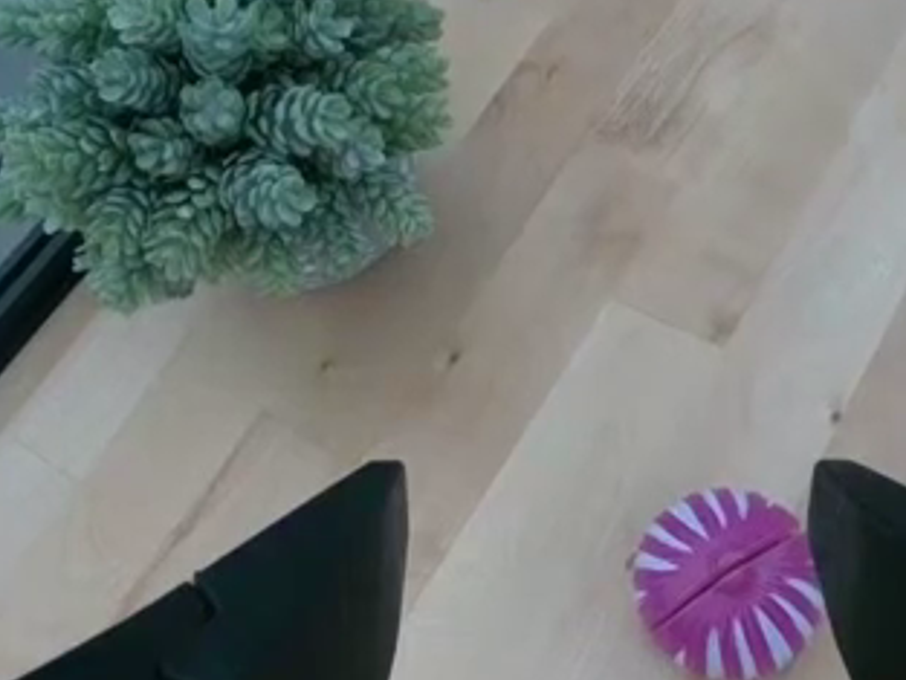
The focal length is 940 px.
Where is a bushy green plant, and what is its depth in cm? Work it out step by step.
Position in the image: (212, 137)
Edges: (30, 88), (444, 88)
Span in the image = 444 - 30 = 414 px
Physical span: about 12.3 cm
Depth = focal length * physical span / span in the image = 940 * 12.3 / 414 = 27.9 cm
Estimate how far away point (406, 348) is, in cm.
35.5
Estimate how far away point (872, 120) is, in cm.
36.5
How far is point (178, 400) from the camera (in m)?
0.36
